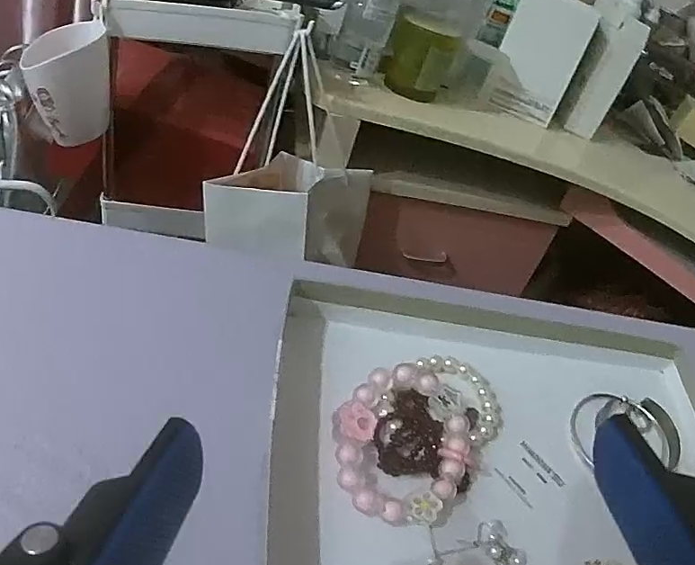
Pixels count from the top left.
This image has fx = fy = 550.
Prompt: If you measured straight from point (17, 306) to point (310, 23) with a ruler, what would you get?
Response: 15.0 in.

Prompt: Need depth of point (310, 23) from the camera.
Response: 19.9 in.

Prompt: Is point (694, 60) less than 16 in out from the lens? Answer yes or no.
Response: No.

Prompt: How far off is point (385, 196) from whoever took this picture?
Response: 27.3 in.

